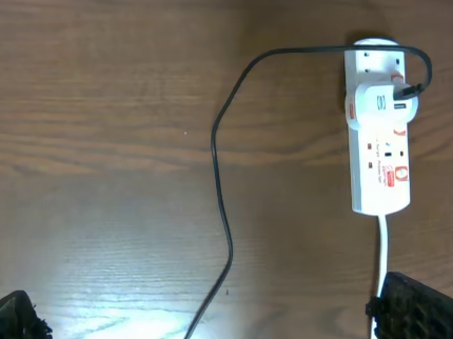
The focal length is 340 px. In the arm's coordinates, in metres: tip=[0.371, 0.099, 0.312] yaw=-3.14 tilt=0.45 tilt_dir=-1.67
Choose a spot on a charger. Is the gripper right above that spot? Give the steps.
Charger: at (229, 236)
Where the gripper would land: (184, 222)
Gap right in the picture ~ 0.055 m
Gap up in the picture ~ -0.017 m
Picture right, in the arm's axes = (cos(yaw), sin(yaw)) = (cos(-3.14), sin(-3.14)) = (-1.000, -0.002)
Picture up, in the arm's axes = (-sin(yaw), cos(yaw)) = (0.002, -1.000)
Move = gap right * picture right + gap up * picture up = 0.055 * (-1.000, -0.002) + (-0.017) * (0.002, -1.000) = (-0.055, 0.017) m
Target = tip + move = (0.371, 0.099) + (-0.055, 0.017) = (0.316, 0.116) m
Length of the move = sqrt((-0.055)**2 + 0.017**2) = 0.058 m
Lined up (within 0.02 m)? 0.058 >= 0.02, so no
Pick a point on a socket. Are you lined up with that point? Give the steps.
Socket: at (378, 136)
Where the gripper would land: (184, 222)
Gap right in the picture ~ 0.225 m
Gap up in the picture ~ 0.104 m
Picture right, in the arm's axes = (cos(yaw), sin(yaw)) = (cos(-3.14), sin(-3.14)) = (-1.000, -0.002)
Picture up, in the arm's axes = (-sin(yaw), cos(yaw)) = (0.002, -1.000)
Move = gap right * picture right + gap up * picture up = 0.225 * (-1.000, -0.002) + 0.104 * (0.002, -1.000) = (-0.225, -0.104) m
Target = tip + move = (0.371, 0.099) + (-0.225, -0.104) = (0.146, -0.005) m
Length of the move = sqrt((-0.225)**2 + (-0.104)**2) = 0.248 m
Lined up (within 0.02 m)? 0.248 >= 0.02, so no
